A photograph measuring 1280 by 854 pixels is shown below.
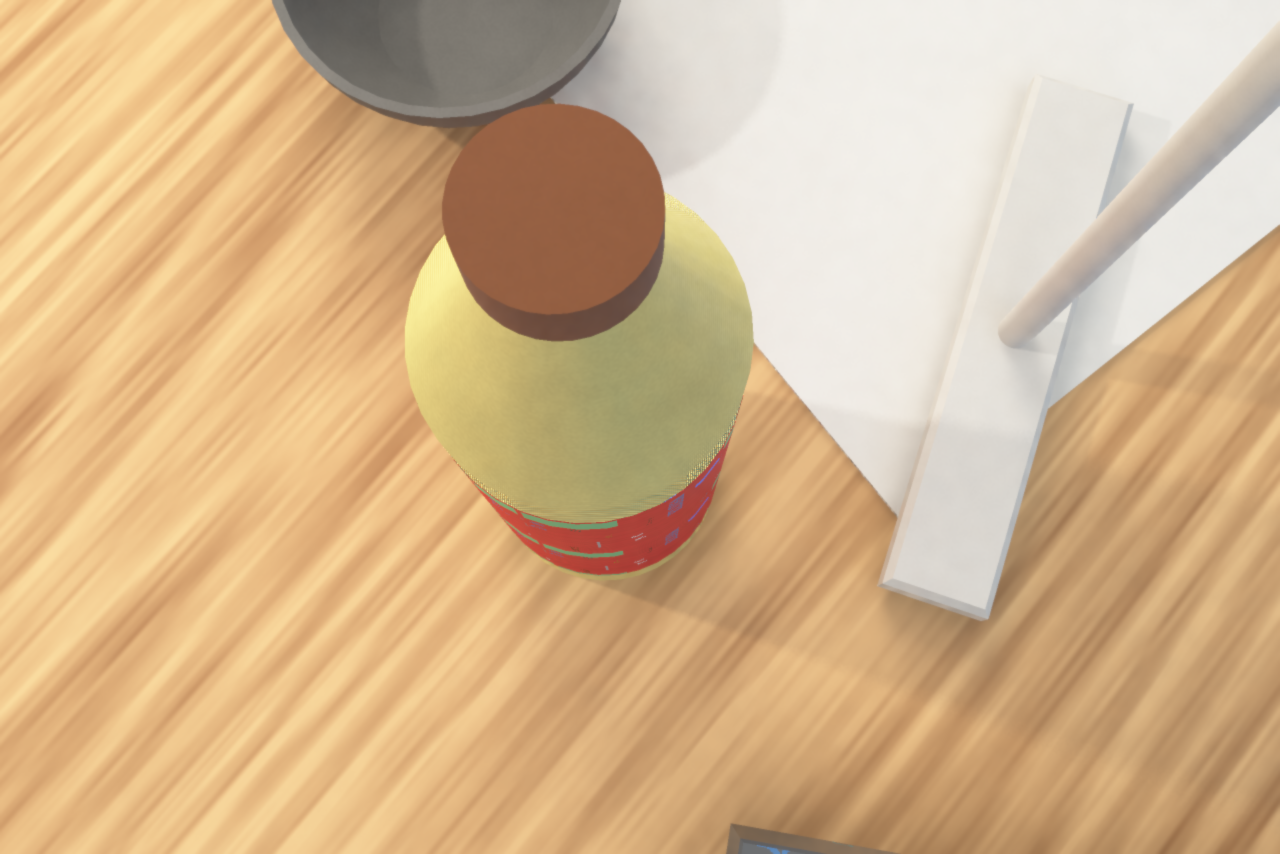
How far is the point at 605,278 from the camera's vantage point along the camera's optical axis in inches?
6.61

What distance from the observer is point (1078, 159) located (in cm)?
37.0

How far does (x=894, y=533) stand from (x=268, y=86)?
233 mm

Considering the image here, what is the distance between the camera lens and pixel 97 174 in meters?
0.387

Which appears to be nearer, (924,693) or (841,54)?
(924,693)

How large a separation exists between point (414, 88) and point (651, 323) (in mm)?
219

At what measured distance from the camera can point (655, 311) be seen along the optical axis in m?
0.194

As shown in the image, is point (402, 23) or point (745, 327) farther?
point (402, 23)

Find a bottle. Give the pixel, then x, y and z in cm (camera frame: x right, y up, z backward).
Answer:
(586, 392), at (-0.8, 0.5, -19.7)

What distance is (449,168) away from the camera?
0.386 metres

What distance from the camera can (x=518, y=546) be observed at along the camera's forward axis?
0.362 meters

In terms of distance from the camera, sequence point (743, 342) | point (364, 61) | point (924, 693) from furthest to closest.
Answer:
point (364, 61), point (924, 693), point (743, 342)

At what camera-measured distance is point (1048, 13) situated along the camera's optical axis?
0.393 meters

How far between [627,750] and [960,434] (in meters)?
0.127

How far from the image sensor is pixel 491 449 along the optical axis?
21.5 cm

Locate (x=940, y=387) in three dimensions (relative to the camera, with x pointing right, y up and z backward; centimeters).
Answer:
(8.5, 1.1, -36.0)

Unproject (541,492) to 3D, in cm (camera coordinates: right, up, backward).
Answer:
(-1.7, -1.1, -22.0)

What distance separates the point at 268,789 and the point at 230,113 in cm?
20.2
